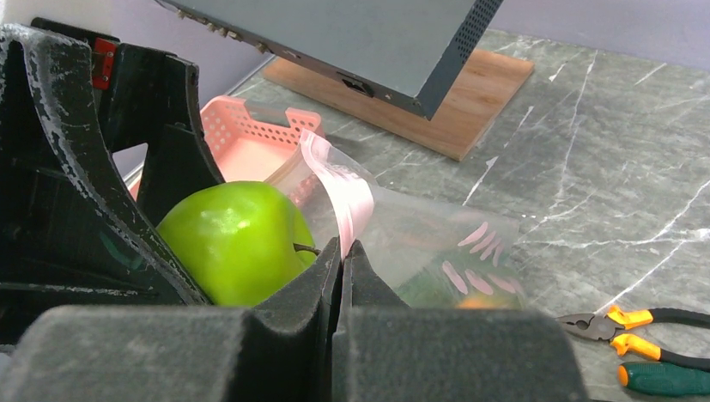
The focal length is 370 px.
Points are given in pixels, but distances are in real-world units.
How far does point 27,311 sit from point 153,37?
2.136 feet

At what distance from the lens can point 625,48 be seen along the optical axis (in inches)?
21.94

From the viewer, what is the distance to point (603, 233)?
41.0 cm

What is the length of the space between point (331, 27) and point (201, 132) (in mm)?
173

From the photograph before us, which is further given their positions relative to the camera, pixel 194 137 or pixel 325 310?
pixel 194 137

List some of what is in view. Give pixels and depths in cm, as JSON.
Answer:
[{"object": "zipper", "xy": [345, 197], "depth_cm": 13.8}, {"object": "pink basket", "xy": [246, 137], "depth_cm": 62.4}, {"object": "pliers", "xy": [639, 343], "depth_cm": 32.9}]

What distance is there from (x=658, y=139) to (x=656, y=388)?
31.3 centimetres

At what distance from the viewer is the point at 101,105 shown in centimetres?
15.7

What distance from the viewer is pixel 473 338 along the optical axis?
0.03 m

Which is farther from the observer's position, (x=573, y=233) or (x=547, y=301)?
(x=573, y=233)

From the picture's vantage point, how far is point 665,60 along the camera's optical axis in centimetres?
53.4

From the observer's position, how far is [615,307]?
1.151 feet

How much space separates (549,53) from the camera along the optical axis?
0.60 metres

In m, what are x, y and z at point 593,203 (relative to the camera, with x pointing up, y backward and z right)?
(-0.003, -0.433, 0.281)

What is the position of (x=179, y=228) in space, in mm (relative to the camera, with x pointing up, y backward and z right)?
(-12, -159, -75)

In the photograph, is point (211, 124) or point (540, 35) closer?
point (211, 124)

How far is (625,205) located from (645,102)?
7.15 inches

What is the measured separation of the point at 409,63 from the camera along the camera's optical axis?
282 mm
